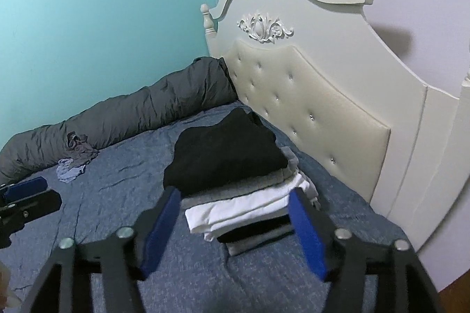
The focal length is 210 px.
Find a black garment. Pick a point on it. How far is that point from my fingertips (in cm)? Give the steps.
Where the fingertips would meet: at (235, 194), depth ≈ 12.9 cm
Black garment: at (237, 149), depth ≈ 38.2 cm
Forward = object depth - fingertip depth = 38.2 - 12.9 = 25.3 cm
Right of the fingertips ≈ 0.5 cm
Down from the fingertips ≈ -1.2 cm
Distance = √(forward² + right² + down²) = √(25.3² + 0.5² + (-1.2)²) = 25.3 cm
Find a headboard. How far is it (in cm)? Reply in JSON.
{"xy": [305, 57], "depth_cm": 54.5}
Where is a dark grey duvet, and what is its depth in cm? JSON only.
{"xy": [206, 298], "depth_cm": 35.3}
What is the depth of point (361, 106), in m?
0.419
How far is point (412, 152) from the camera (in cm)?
31.2
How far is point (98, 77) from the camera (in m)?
1.191
